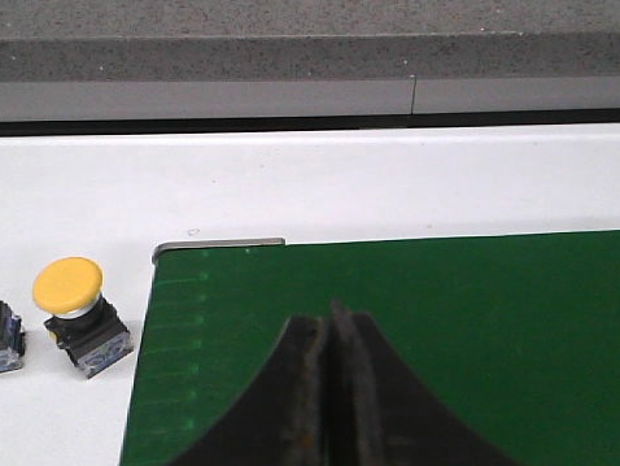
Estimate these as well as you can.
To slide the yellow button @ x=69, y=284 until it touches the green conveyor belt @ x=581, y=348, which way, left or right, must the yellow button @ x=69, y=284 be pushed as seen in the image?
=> Right
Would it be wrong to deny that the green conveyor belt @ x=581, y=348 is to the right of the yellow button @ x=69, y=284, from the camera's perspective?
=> Yes
